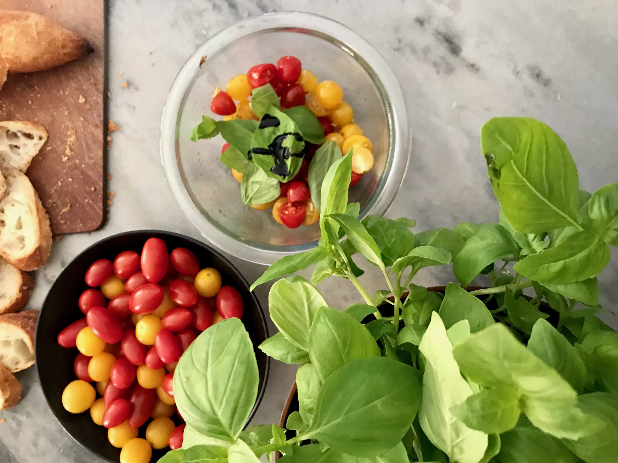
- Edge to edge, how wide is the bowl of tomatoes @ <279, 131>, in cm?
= 17.2
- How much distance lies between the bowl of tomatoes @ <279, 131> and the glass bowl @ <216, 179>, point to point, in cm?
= 8.6
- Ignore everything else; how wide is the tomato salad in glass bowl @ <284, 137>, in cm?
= 11.7
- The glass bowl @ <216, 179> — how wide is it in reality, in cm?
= 17.7
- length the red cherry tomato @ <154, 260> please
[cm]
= 3.3
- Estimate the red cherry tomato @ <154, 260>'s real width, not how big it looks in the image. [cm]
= 2.0
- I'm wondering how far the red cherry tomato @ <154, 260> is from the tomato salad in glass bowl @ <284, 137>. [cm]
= 13.4
